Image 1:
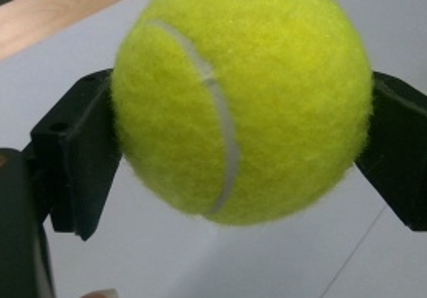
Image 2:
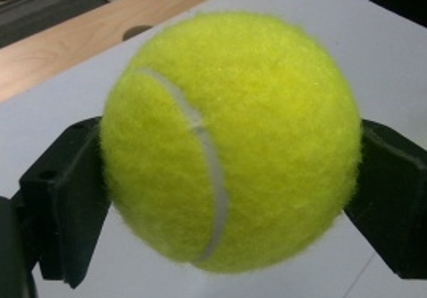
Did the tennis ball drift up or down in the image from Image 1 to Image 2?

Down.

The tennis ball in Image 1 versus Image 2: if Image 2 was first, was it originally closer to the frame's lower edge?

Yes.

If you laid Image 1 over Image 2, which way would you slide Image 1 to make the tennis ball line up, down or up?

Down.

